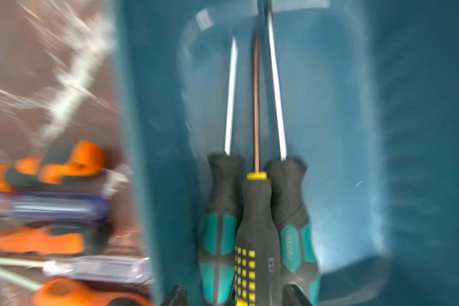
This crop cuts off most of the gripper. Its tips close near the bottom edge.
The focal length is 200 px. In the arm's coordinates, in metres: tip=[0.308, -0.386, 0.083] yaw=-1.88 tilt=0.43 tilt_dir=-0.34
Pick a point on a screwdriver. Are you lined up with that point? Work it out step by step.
Screwdriver: at (215, 253)
Going straight down, the gripper lands at: (233, 263)
Offset right in the image ≈ -0.012 m
Offset up in the image ≈ 0.005 m
Image right, in the arm's axes = (cos(yaw), sin(yaw)) = (cos(-1.88), sin(-1.88)) = (-0.304, -0.953)
Image up, in the arm's axes = (-sin(yaw), cos(yaw)) = (0.953, -0.304)
Move = offset right · image right + offset up · image up = -0.012 · (-0.304, -0.953) + 0.005 · (0.953, -0.304) = (0.008, 0.010) m
New position = tip + move = (0.308, -0.386) + (0.008, 0.010) = (0.316, -0.376) m
Length of the move = √(0.008² + 0.010²) = 0.013 m
Lined up (within 0.02 m)? 0.013 < 0.02, so yes
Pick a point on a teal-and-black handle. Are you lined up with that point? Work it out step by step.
Teal-and-black handle: at (286, 173)
Going straight down, the gripper lands at: (233, 263)
Offset right in the image ≈ 0.035 m
Offset up in the image ≈ 0.052 m
Image right, in the arm's axes = (cos(yaw), sin(yaw)) = (cos(-1.88), sin(-1.88)) = (-0.304, -0.953)
Image up, in the arm's axes = (-sin(yaw), cos(yaw)) = (0.953, -0.304)
Move = offset right · image right + offset up · image up = 0.035 · (-0.304, -0.953) + 0.052 · (0.953, -0.304) = (0.039, -0.049) m
New position = tip + move = (0.308, -0.386) + (0.039, -0.049) = (0.347, -0.435) m
Length of the move = √(0.039² + (-0.049)²) = 0.063 m
Lined up (within 0.02 m)? 0.063 ≥ 0.02, so no
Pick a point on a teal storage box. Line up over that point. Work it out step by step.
Teal storage box: at (389, 89)
Going straight down, the gripper lands at: (233, 263)
Offset right in the image ≈ 0.105 m
Offset up in the image ≈ 0.105 m
Image right, in the arm's axes = (cos(yaw), sin(yaw)) = (cos(-1.88), sin(-1.88)) = (-0.304, -0.953)
Image up, in the arm's axes = (-sin(yaw), cos(yaw)) = (0.953, -0.304)
Move = offset right · image right + offset up · image up = 0.105 · (-0.304, -0.953) + 0.105 · (0.953, -0.304) = (0.068, -0.132) m
New position = tip + move = (0.308, -0.386) + (0.068, -0.132) = (0.376, -0.518) m
Length of the move = √(0.068² + (-0.132)²) = 0.148 m
Already lined up (within 0.02 m)? 0.148 ≥ 0.02, so no
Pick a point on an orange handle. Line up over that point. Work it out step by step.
Orange handle: at (19, 239)
Going straight down, the gripper lands at: (233, 263)
Offset right in the image ≈ -0.157 m
Offset up in the image ≈ 0.008 m
Image right, in the arm's axes = (cos(yaw), sin(yaw)) = (cos(-1.88), sin(-1.88)) = (-0.304, -0.953)
Image up, in the arm's axes = (-sin(yaw), cos(yaw)) = (0.953, -0.304)
Move = offset right · image right + offset up · image up = -0.157 · (-0.304, -0.953) + 0.008 · (0.953, -0.304) = (0.055, 0.147) m
New position = tip + move = (0.308, -0.386) + (0.055, 0.147) = (0.363, -0.239) m
Length of the move = √(0.055² + 0.147²) = 0.157 m
Already lined up (within 0.02 m)? 0.157 ≥ 0.02, so no
